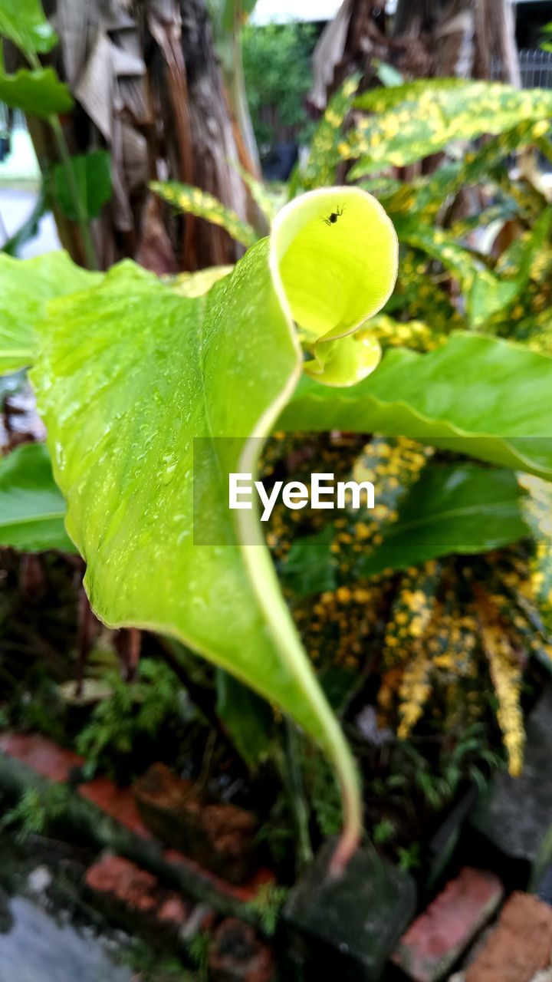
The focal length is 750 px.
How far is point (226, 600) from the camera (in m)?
0.370
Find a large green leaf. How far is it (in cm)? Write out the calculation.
Location: (194, 430)
Endpoints: (184, 640), (292, 203)
Size in the image = √((292 − 184)² + (640 − 203)²) = 450 px
Real size ≈ 26.0 cm
Distance = focal length × real size / size in the image = 750 × 26.0 / 450 = 43.3 cm
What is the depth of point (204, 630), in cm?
36.7
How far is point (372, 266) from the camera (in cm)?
44.3
